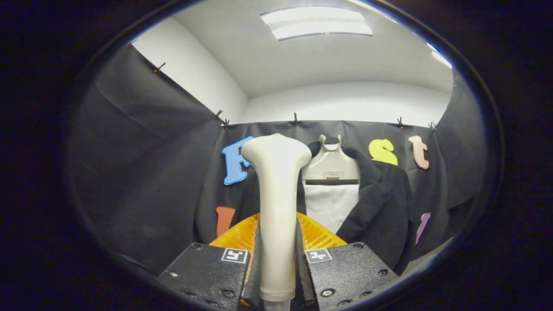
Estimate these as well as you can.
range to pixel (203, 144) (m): 0.81
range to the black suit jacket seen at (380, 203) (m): 0.20
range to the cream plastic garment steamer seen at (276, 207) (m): 0.12
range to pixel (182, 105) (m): 0.64
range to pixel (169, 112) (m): 0.55
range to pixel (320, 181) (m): 0.27
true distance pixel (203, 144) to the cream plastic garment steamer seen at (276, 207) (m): 0.87
